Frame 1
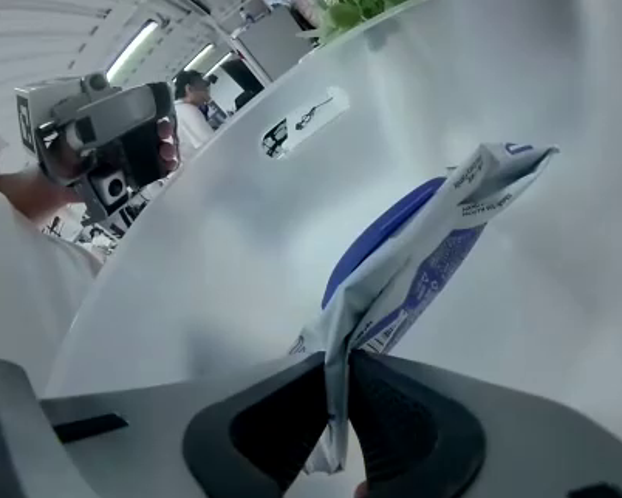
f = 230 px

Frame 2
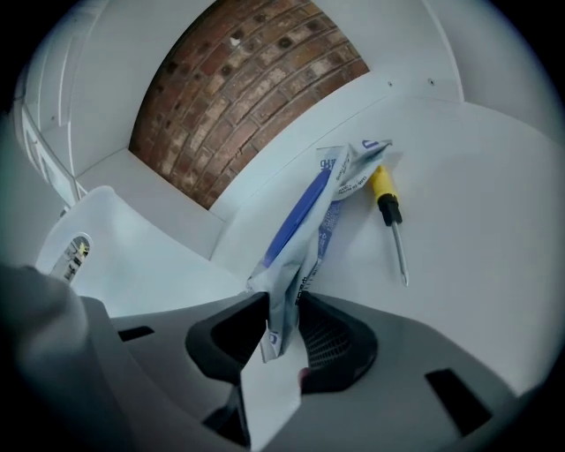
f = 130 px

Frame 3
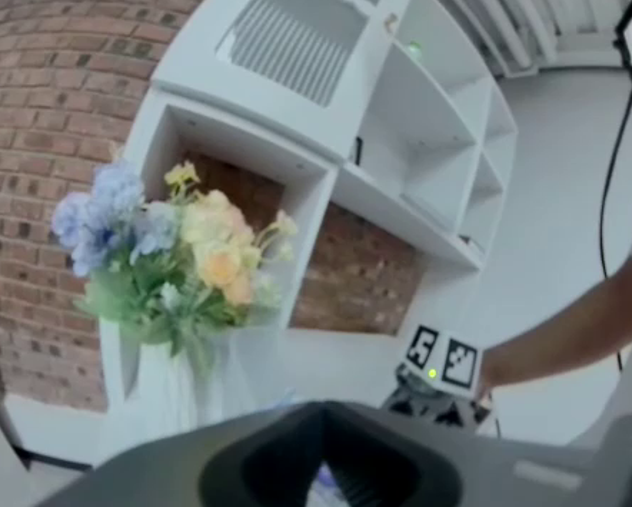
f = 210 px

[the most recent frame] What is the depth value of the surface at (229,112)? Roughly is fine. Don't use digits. two hundred seventy-one millimetres
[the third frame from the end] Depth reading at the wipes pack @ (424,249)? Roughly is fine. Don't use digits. ninety-five millimetres
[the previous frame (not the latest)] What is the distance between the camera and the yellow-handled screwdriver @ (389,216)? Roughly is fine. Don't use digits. ninety-one millimetres
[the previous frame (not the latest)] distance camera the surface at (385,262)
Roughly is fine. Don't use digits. eighty-five millimetres
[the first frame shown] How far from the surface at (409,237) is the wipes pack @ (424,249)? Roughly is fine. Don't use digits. ten millimetres
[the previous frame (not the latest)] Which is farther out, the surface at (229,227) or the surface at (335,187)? the surface at (229,227)
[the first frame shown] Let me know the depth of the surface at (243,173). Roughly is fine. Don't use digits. one hundred eighty-seven millimetres
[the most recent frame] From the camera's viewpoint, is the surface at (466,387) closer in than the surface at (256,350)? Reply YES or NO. YES
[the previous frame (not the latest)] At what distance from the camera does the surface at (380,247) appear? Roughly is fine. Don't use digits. ninety-three millimetres
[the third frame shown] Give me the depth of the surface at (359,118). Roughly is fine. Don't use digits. three hundred thirty-eight millimetres
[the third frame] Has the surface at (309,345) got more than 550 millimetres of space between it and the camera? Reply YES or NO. NO
